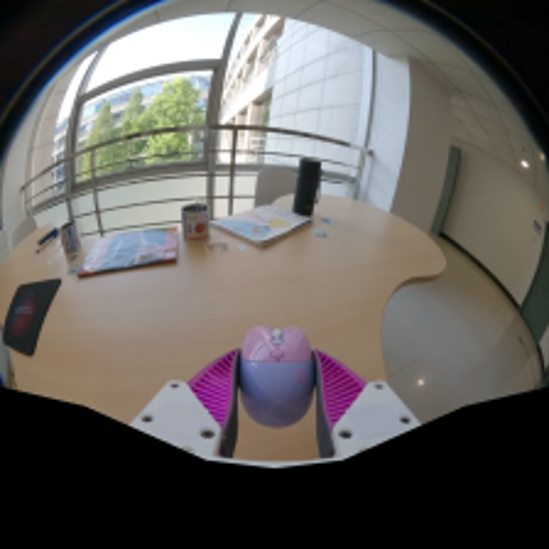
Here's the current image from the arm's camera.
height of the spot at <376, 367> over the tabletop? 0.0 inches
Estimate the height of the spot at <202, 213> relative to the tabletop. 3.1 inches
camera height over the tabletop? 10.0 inches
